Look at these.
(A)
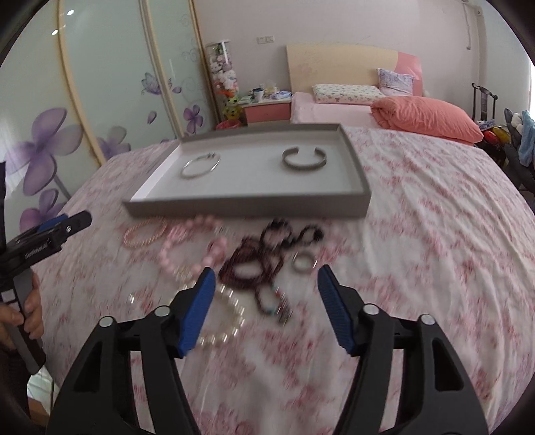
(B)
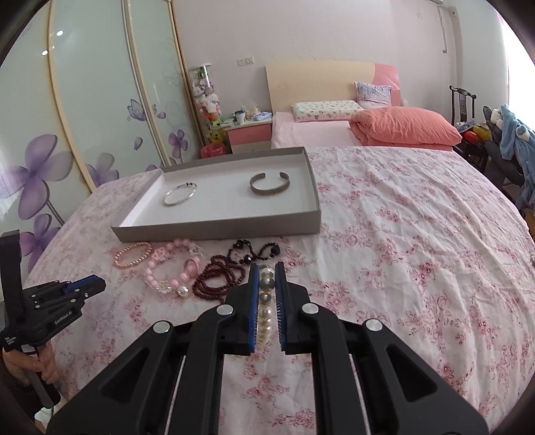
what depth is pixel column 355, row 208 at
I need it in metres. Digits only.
0.27
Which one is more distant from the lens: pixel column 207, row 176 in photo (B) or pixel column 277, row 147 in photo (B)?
pixel column 277, row 147 in photo (B)
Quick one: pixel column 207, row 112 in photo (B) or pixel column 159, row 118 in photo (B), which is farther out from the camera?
pixel column 207, row 112 in photo (B)
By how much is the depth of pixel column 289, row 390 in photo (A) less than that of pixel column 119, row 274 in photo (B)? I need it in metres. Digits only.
0.13
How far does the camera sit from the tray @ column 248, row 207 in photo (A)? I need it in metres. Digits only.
0.22
